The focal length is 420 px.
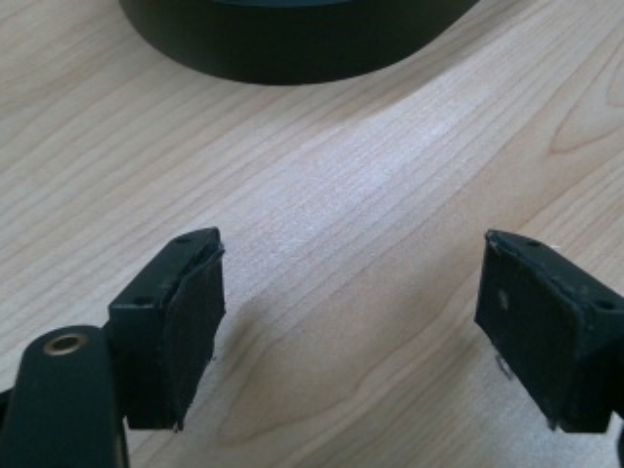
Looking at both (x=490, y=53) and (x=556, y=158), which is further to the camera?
(x=490, y=53)

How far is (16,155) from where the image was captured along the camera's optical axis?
13.7cm

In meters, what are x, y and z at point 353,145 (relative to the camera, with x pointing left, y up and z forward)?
(-0.013, 0.029, 0.136)

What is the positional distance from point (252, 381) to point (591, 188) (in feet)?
0.373

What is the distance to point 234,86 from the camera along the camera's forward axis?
0.148m

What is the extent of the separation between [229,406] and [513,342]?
0.067 metres

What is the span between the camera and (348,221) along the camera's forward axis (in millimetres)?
124

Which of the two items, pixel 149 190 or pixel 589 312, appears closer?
pixel 589 312

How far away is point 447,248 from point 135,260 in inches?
3.50

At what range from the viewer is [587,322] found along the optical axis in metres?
0.063

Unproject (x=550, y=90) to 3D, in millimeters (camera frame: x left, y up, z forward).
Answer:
(-82, 49, 144)

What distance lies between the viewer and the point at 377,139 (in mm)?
137

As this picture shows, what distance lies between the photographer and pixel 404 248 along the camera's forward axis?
0.394ft

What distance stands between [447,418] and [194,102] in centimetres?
12.4

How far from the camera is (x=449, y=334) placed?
0.109 metres

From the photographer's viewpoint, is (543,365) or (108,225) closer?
(543,365)

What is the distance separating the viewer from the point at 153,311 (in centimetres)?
6.4
